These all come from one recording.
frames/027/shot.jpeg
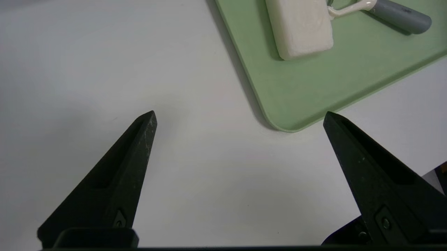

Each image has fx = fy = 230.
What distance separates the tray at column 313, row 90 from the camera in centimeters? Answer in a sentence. The estimated depth of the tray at column 313, row 90 from the camera is 27.4 cm.
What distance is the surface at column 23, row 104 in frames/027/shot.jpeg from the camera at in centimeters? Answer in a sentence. Along the camera's viewing axis, the surface at column 23, row 104 in frames/027/shot.jpeg is 21.2 cm out.
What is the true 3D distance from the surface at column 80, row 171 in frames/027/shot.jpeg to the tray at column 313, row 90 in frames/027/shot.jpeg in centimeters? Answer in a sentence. In the real scene, the surface at column 80, row 171 in frames/027/shot.jpeg and the tray at column 313, row 90 in frames/027/shot.jpeg are separated by 27.3 cm, point to point.
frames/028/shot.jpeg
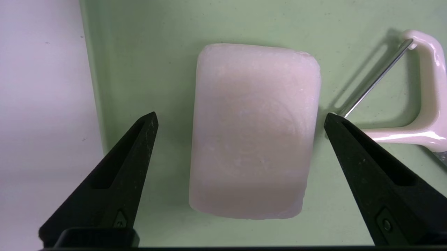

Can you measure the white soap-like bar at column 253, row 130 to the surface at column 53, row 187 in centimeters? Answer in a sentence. Measured in 3D, the distance from the white soap-like bar at column 253, row 130 to the surface at column 53, row 187 is 13.5 cm.
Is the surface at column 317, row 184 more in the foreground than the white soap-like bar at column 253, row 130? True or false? false
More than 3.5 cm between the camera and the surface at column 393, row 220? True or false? true
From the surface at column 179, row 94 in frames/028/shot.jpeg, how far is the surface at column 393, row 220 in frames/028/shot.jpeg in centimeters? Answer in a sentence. Going straight from the surface at column 179, row 94 in frames/028/shot.jpeg to the surface at column 393, row 220 in frames/028/shot.jpeg covers 11.3 cm.
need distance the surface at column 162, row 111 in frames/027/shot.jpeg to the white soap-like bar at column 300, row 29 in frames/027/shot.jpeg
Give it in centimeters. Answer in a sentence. Measured point to point, the surface at column 162, row 111 in frames/027/shot.jpeg and the white soap-like bar at column 300, row 29 in frames/027/shot.jpeg are 17.3 cm apart.
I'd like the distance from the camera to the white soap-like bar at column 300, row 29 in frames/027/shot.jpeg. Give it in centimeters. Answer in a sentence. The white soap-like bar at column 300, row 29 in frames/027/shot.jpeg is at a depth of 24.4 cm.
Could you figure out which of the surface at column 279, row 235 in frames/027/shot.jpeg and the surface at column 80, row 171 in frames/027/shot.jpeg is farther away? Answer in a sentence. Comparing how far the surface at column 279, row 235 in frames/027/shot.jpeg and the surface at column 80, row 171 in frames/027/shot.jpeg are from the camera, the farther is the surface at column 279, row 235 in frames/027/shot.jpeg.
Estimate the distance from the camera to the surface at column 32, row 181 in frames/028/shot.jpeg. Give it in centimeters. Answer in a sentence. From the look of it, the surface at column 32, row 181 in frames/028/shot.jpeg is 14.4 cm from the camera.
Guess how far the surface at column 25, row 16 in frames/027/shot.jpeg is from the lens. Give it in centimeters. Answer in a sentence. Looking through the camera, the surface at column 25, row 16 in frames/027/shot.jpeg is about 21.3 cm away.
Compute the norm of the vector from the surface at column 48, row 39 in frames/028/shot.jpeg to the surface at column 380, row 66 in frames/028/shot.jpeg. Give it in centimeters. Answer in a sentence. distance from the surface at column 48, row 39 in frames/028/shot.jpeg to the surface at column 380, row 66 in frames/028/shot.jpeg is roughly 19.6 cm
